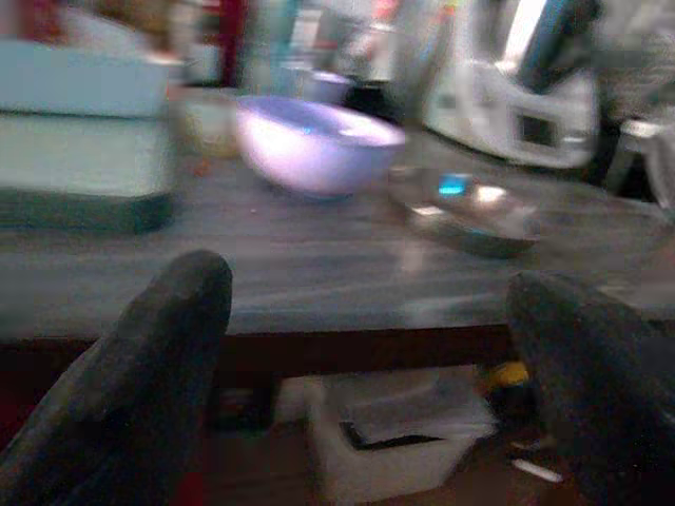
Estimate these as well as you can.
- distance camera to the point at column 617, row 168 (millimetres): 915
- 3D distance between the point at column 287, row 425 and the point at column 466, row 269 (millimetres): 814
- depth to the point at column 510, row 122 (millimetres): 706
